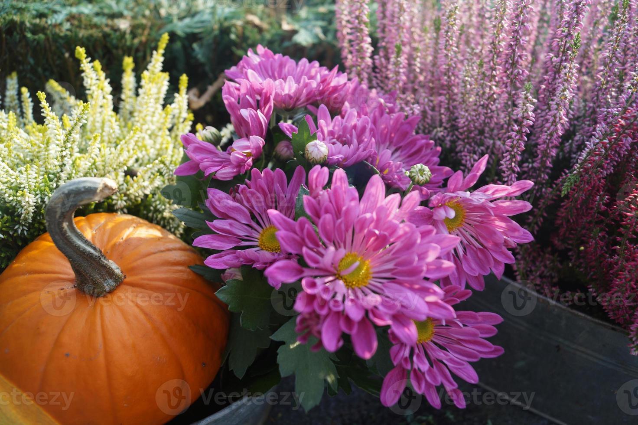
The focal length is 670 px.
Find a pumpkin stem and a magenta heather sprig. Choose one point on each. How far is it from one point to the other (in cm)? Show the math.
Pumpkin stem: at (75, 241), depth ≈ 39.4 cm
Magenta heather sprig: at (517, 135), depth ≈ 46.9 cm
Difference in the image plane ≈ 29.1 cm
Depth difference = 46.9 - 39.4 = 7.5 cm
Straight-line distance = √(difference in the image plane² + depth difference²) = √(29.1² + 7.5²) = 30.1 cm
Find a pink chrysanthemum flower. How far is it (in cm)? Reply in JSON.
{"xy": [361, 263], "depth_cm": 36.5}
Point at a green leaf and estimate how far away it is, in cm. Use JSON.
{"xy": [304, 365], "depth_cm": 38.3}
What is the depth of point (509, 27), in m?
0.48
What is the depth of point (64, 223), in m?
0.39
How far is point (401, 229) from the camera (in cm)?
35.1
